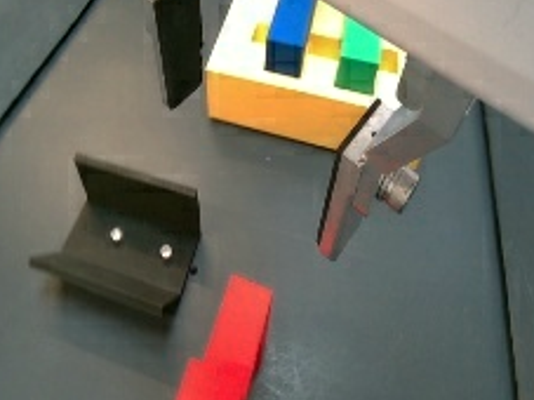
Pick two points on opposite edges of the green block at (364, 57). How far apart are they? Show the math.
Actual size ≈ 3.5 cm
Edge pixels: (342, 53), (379, 60)
Size in pixels = √((379 − 342)² + (60 − 53)²) = 38 px
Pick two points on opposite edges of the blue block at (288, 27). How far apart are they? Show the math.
Actual size ≈ 3.7 cm
Edge pixels: (270, 24), (307, 32)
Size in pixels = √((307 − 270)² + (32 − 24)²) = 38 px
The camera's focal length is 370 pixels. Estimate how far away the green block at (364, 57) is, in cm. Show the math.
Distance = focal length × actual size ÷ size in pixels = 370 × 3.5 ÷ 38 = 34.1 cm
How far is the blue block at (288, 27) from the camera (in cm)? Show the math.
Distance = focal length × actual size ÷ size in pixels = 370 × 3.7 ÷ 38 = 36.0 cm
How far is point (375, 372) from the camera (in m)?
0.295
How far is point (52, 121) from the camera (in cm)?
42.8
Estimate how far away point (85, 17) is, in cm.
52.3
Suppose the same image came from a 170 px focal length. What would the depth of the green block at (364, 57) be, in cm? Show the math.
Distance = focal length × actual size ÷ size in pixels = 170 × 3.5 ÷ 38 = 15.7 cm
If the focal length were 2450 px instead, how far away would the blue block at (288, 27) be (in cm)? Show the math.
Distance = focal length × actual size ÷ size in pixels = 2450 × 3.7 ÷ 38 = 238.6 cm
